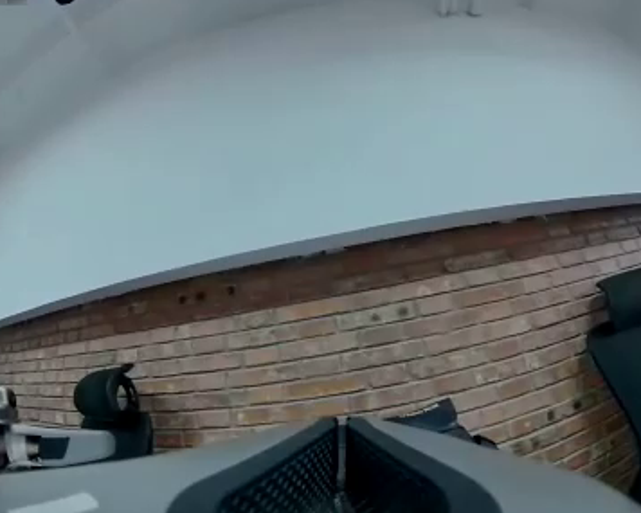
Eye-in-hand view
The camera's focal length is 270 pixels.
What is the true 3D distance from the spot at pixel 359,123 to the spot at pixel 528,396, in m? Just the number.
1.032
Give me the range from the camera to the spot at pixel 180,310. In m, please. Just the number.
0.893
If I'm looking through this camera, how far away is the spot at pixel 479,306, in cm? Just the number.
73.0
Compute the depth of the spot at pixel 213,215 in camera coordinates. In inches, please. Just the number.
33.0
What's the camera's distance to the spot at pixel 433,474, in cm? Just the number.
5.6
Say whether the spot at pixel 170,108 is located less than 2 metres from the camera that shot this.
Yes
